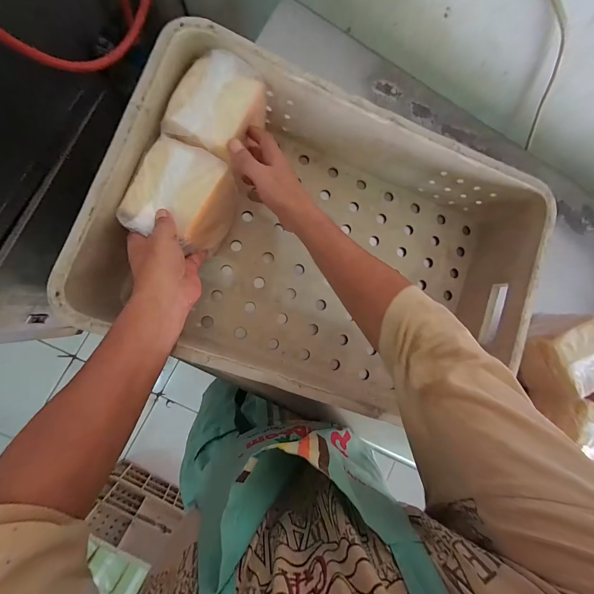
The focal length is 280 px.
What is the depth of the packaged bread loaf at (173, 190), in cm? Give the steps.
Edges: (134, 174), (232, 223)
Real span ≈ 15.7 cm
Span in the image = sqrt((232 - 134)^2 + (223 - 174)^2) = 110 px
Depth = focal length * real span / span in the image = 280 * 15.7 / 110 = 40.0 cm
